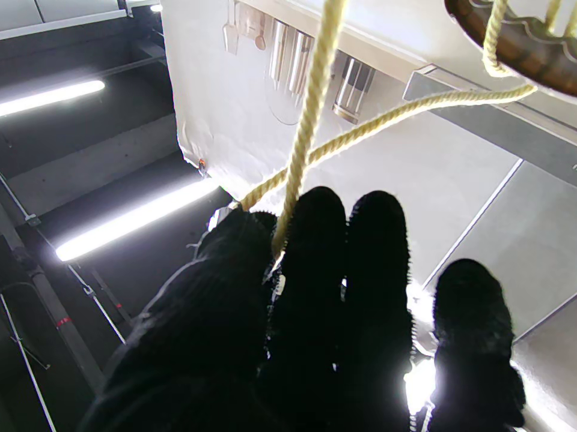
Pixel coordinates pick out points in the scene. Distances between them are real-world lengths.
The direct distance between pixel (149, 270) and pixel (17, 247) works out to 1.11 m.
The Euclidean distance from pixel (113, 114) to pixel (207, 77) measures 3.48 m.
As the crow flies, pixel (410, 36) to pixel (538, 287) is 0.40 m.
Comparing how far pixel (207, 77) and pixel (149, 270) are from the camera, the nearer is pixel (207, 77).
From where the picture was taken, pixel (17, 247) is about 2.89 m away.
Looking through the camera, pixel (538, 287) is about 0.46 m away.
